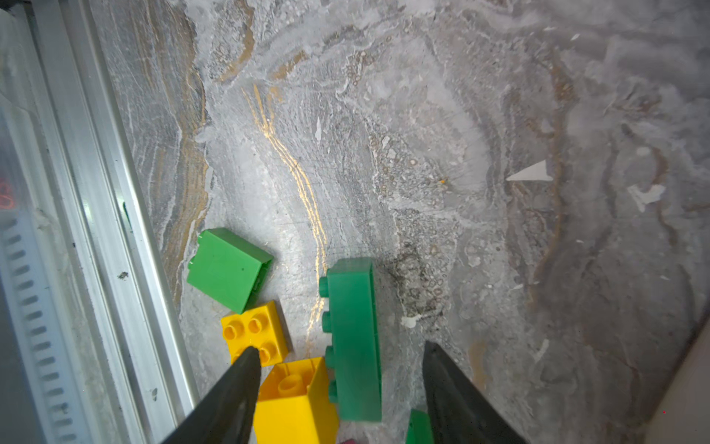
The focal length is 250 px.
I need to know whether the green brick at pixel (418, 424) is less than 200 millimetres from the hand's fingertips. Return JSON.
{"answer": true}
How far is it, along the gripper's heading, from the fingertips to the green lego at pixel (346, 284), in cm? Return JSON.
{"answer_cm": 2.4}
